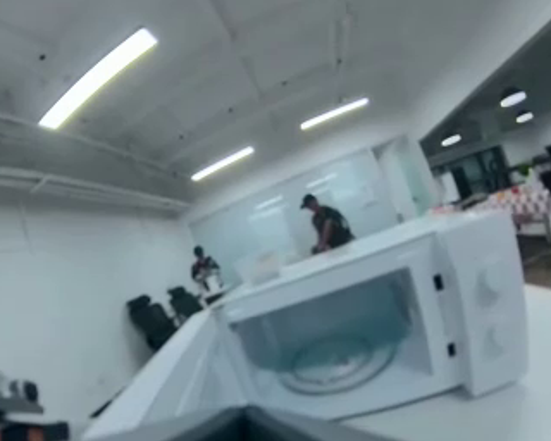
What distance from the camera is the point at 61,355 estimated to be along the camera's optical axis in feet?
6.581

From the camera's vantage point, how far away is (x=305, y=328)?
1.945 feet

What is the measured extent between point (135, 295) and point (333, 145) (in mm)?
4748

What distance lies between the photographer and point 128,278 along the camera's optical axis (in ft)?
11.766

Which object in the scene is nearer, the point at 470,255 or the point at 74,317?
the point at 470,255

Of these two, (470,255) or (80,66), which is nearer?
(470,255)

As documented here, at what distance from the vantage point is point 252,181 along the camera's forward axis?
18.626 ft

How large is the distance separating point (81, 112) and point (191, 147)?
2184 millimetres

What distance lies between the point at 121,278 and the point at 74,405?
198.5 cm

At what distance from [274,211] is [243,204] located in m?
0.696

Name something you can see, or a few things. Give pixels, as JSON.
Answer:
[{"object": "round glass turntable", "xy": [331, 355]}]

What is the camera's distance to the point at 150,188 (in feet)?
15.821

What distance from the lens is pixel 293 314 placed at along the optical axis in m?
0.603

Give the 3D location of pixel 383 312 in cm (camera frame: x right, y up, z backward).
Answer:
(24.1, -19.3, -53.1)

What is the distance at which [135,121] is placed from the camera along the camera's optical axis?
387.2cm

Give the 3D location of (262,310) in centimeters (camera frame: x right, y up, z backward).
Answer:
(-1.8, -13.3, -36.5)

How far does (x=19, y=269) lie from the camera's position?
2.027m

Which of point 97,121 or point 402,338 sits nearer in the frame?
point 402,338
